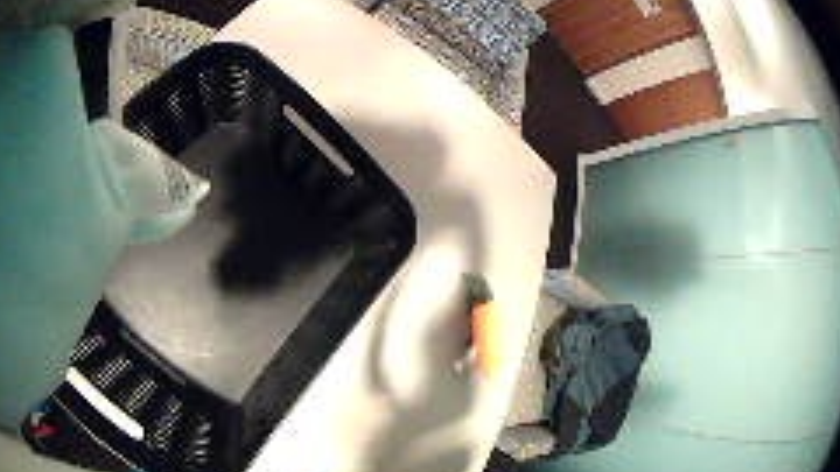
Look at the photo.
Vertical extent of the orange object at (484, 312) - 6.0 cm.
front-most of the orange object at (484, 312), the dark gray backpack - The orange object.
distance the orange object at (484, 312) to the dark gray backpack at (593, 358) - 117.9 cm.
